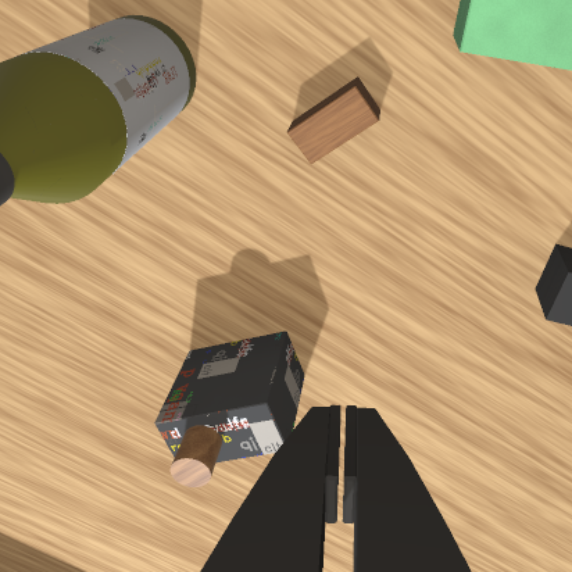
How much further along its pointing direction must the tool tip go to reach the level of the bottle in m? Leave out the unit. 0.172
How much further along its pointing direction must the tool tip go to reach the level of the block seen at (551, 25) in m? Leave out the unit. 0.254
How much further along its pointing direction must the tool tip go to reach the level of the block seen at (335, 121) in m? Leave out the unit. 0.289
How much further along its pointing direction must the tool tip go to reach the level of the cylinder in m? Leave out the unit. 0.209
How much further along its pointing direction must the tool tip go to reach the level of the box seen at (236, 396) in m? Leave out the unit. 0.248
